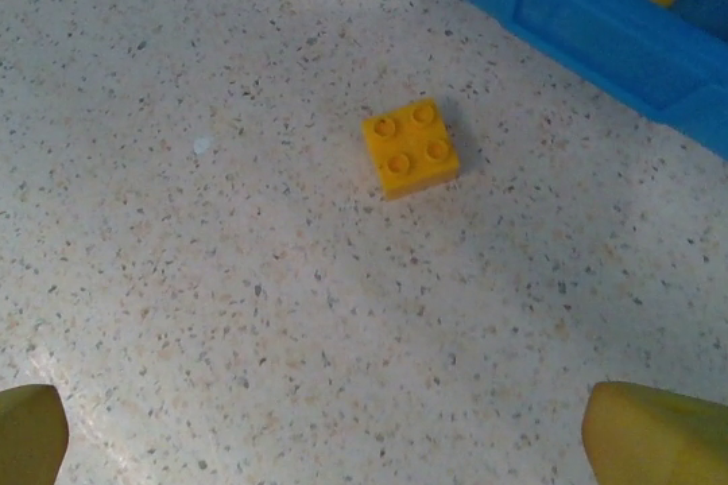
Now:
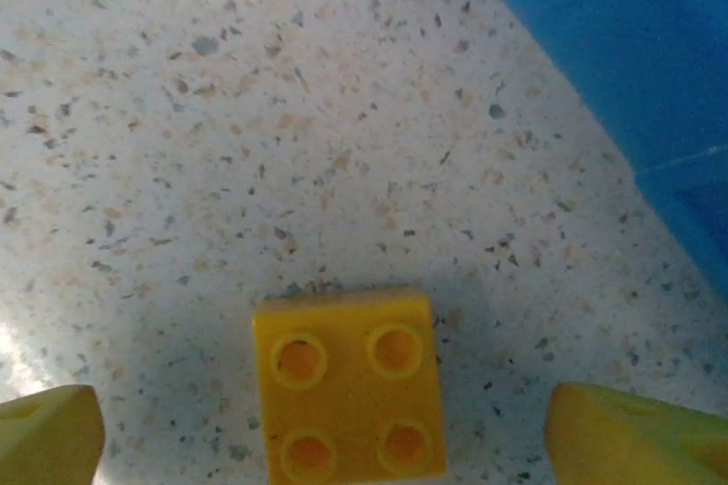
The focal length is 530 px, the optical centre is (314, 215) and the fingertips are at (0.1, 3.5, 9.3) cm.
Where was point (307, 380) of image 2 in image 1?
[388, 133]
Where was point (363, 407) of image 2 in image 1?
[414, 139]
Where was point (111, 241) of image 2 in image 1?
[288, 131]
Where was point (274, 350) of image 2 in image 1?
[372, 126]
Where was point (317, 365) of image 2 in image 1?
[391, 128]
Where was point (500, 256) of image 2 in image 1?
[468, 92]
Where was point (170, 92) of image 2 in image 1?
[301, 63]
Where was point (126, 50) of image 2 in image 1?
[278, 52]
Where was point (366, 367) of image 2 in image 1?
[412, 125]
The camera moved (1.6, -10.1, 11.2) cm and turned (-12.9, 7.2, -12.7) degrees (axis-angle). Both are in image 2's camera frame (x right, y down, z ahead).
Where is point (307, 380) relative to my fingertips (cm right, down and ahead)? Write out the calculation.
Same point in image 1: (388, 133)
Lens distortion: small
With the camera's turn undone = (388, 133) rotated by (12.9, -7.2, 12.7) degrees = (354, 19)
Shift in y = 19 - 380 = -361 px
Pixels from centre = 19 - 215 = -196 px
Depth = (focal length * move down - pixels from centre * move ahead) / shift = (530 * (-10.1) - (-196) * 11.2) / (-361) = (-5353 - (-2195.2)) / (-361) = -3157.8 / (-361) = 8.7 cm
Right of the camera = (x - centre x) * depth / focal length = (307 - 314) * 8.7 / 530 = -0.1 cm
Down from the camera = (y - centre y) * depth / focal length = (380 - 215) * 8.7 / 530 = 2.7 cm
From the fingertips = (right, down, depth) - fingertips = (-0.1, 2.7, 8.7) - (0.1, 3.5, 9.3) = (-0.2, -0.8, -0.6) cm
If I closed now, would that point be between the fingertips? yes
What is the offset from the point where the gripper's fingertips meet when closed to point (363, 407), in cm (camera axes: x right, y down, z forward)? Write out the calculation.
Same point in image 1: (414, 139)
Lens distortion: small
With the camera's turn undone = (414, 139) rotated by (12.9, -7.2, 12.7) degrees = (378, 32)
Shift in y = 32 - 407 = -375 px
Pixels from centre = 32 - 215 = -183 px
Depth = (focal length * move down - pixels from centre * move ahead) / shift = (530 * (-10.1) - (-183) * 11.2) / (-375) = (-5353 - (-2049.6)) / (-375) = -3303.4 / (-375) = 8.8 cm
Right of the camera = (x - centre x) * depth / focal length = (363 - 314) * 8.8 / 530 = 0.8 cm
Down from the camera = (y - centre y) * depth / focal length = (407 - 215) * 8.8 / 530 = 3.2 cm
From the fingertips = (right, down, depth) - fingertips = (0.8, 3.2, 8.8) - (0.1, 3.5, 9.3) = (0.7, -0.3, -0.5) cm
If I closed now, would that point be between the fingertips? yes
